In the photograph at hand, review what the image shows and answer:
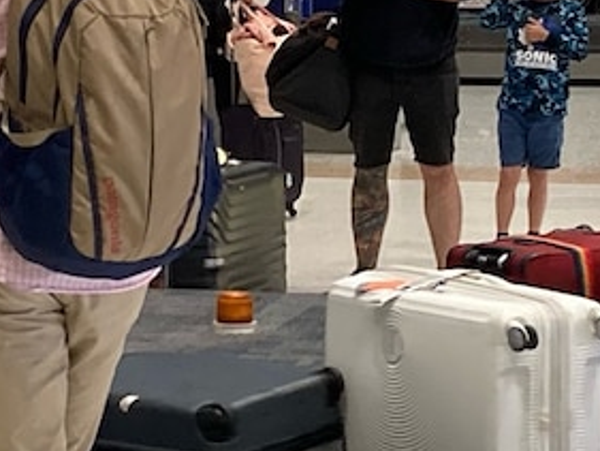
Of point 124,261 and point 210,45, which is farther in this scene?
point 210,45

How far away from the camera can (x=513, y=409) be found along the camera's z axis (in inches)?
153

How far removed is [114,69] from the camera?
2.68 metres

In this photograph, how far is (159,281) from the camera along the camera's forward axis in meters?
6.66

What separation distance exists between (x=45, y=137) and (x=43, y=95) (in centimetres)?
6

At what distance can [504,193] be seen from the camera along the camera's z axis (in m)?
7.83

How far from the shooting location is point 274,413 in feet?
13.5

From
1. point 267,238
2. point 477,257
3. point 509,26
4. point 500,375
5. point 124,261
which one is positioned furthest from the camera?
point 509,26

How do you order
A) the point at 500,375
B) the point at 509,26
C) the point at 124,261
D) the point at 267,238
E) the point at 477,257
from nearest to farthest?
the point at 124,261 → the point at 500,375 → the point at 477,257 → the point at 267,238 → the point at 509,26

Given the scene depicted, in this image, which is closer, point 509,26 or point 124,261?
point 124,261

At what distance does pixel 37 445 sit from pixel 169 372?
1.49 meters

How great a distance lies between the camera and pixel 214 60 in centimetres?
899

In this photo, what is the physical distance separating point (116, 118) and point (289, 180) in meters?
6.55

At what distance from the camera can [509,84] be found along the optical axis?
7.87 metres

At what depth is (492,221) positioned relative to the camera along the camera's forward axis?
29.4 ft

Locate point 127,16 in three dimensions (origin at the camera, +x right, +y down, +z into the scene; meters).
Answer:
(-0.23, -0.28, 2.69)

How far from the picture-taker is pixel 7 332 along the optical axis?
9.17 feet

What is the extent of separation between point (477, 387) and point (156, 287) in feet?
8.96

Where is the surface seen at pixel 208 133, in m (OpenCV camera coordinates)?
(-0.13, -0.13, 2.91)

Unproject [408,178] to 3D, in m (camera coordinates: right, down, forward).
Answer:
(0.56, -0.24, 10.46)

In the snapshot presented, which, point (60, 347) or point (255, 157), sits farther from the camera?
point (255, 157)

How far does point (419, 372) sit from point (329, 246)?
14.4 feet

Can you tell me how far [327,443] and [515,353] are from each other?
0.57 metres
